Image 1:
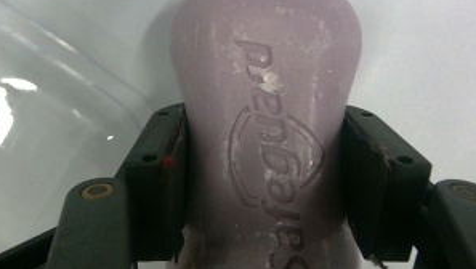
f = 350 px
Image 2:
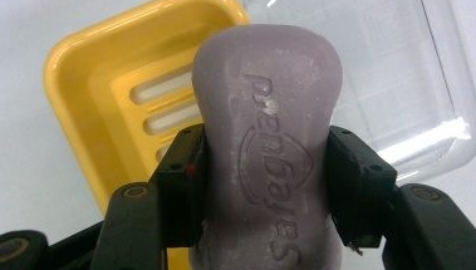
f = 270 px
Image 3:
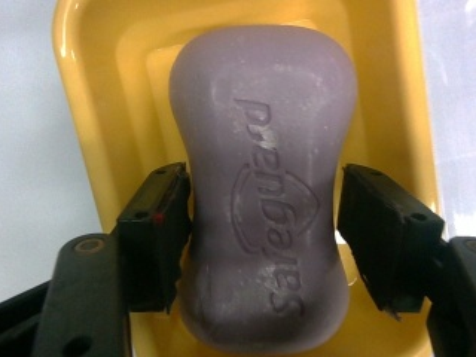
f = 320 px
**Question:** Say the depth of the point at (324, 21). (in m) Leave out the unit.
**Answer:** 0.101

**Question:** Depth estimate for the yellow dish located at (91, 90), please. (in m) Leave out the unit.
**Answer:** 0.081

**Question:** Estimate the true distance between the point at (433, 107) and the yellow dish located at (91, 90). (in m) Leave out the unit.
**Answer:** 0.115

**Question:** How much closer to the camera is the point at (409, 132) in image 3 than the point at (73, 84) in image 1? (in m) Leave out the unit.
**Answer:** 0.030

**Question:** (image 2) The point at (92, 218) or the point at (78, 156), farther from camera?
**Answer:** point at (92, 218)

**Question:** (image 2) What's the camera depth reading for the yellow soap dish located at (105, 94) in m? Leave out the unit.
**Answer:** 0.136

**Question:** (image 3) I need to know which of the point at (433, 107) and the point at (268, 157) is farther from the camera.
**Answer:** point at (433, 107)

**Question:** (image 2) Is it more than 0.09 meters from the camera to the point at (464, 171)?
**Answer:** yes

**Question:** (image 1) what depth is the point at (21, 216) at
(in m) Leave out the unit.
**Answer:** 0.130

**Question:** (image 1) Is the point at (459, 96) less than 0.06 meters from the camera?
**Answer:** no

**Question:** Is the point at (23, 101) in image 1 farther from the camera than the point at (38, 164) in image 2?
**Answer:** no

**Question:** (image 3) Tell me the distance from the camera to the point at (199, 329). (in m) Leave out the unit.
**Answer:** 0.078

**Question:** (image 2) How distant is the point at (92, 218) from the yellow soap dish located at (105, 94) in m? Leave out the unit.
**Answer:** 0.076

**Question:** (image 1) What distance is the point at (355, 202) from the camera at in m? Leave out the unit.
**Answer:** 0.080

